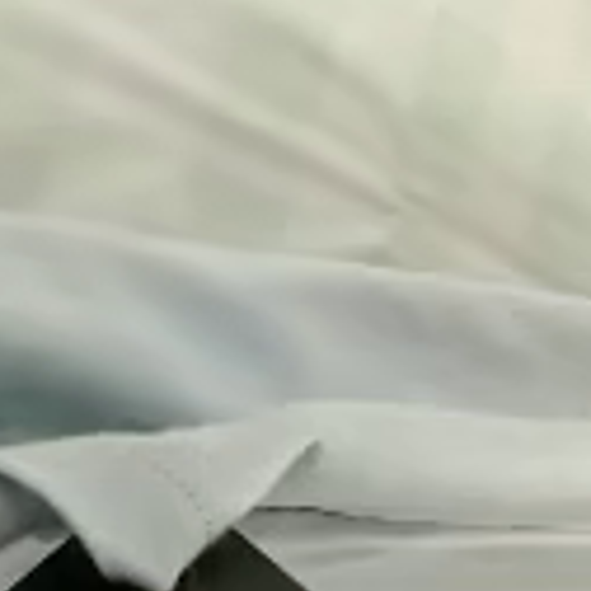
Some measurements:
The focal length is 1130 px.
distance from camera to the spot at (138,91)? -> 0.270 metres
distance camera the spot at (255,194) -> 0.302 metres
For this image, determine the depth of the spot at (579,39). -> 0.411 metres
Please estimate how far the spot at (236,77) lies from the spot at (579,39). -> 0.166 metres
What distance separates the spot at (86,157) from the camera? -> 0.260 metres
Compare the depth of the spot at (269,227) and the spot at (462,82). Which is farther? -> The spot at (462,82)
